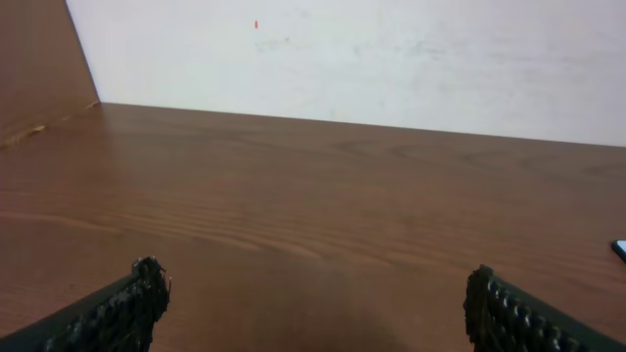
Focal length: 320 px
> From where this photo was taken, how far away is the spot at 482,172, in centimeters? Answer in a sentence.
The depth of the spot at 482,172 is 48.2 cm.
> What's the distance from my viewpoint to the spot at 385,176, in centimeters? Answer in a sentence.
From the lens, the spot at 385,176 is about 46.1 cm away.
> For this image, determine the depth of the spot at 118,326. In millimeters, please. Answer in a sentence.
The z-distance from the camera to the spot at 118,326 is 78 mm.
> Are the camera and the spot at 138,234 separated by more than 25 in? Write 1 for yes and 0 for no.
0
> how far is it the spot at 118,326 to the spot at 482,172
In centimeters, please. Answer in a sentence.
As the crow flies, the spot at 118,326 to the spot at 482,172 is 50.7 cm.
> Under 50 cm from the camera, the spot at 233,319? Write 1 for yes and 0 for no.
1
